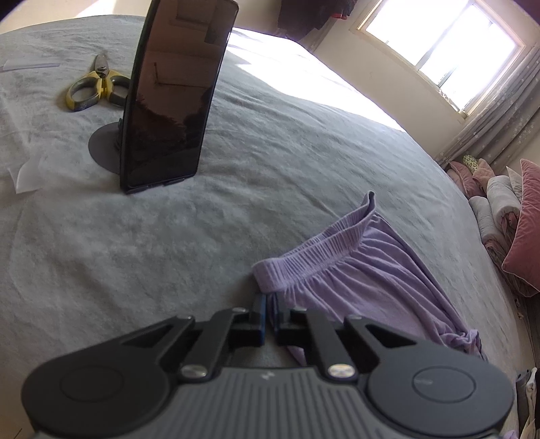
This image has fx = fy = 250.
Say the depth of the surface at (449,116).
Maybe 175.7 cm.
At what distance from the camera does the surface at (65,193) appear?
The surface at (65,193) sits about 13.3 cm away.
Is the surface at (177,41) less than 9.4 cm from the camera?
no
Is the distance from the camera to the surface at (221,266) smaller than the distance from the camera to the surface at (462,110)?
yes
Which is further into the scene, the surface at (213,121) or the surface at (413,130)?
It's the surface at (413,130).
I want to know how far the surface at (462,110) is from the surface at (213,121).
Straight line: 269.9 cm.
